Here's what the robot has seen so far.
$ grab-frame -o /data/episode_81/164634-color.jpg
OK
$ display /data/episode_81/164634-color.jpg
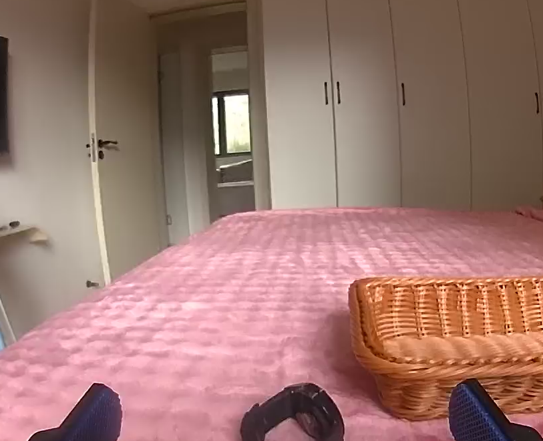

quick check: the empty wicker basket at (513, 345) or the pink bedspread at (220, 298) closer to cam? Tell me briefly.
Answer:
The empty wicker basket.
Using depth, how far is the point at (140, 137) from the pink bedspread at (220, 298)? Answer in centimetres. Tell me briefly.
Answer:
That's roughly 245 centimeters.
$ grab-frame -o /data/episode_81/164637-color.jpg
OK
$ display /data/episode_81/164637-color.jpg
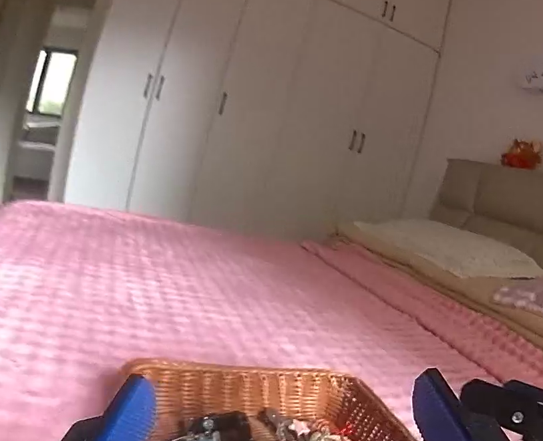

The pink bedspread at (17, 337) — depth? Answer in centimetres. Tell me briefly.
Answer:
45 centimeters, roughly.
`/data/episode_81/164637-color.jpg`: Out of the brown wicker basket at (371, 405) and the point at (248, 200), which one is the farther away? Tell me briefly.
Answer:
The more distant is the point at (248, 200).
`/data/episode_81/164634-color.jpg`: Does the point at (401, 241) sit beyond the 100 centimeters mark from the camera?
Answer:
No
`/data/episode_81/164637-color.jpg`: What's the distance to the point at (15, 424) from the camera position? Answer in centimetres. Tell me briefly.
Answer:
Roughly 30 centimeters.
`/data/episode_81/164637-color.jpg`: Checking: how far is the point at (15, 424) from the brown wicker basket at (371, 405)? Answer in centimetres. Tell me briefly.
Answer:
About 39 centimeters.
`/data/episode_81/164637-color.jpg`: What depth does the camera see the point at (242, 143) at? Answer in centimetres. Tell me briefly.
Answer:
About 224 centimeters from the camera.
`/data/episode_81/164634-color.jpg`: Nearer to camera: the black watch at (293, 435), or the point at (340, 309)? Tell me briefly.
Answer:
The black watch at (293, 435) is nearer the lens.
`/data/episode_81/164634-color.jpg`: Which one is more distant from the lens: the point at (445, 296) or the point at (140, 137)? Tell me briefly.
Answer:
My answer is the point at (140, 137).
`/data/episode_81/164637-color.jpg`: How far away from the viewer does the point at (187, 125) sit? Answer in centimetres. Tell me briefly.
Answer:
Close to 212 centimeters.
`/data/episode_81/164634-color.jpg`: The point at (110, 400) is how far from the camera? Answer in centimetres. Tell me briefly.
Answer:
I'd say 10 centimeters.
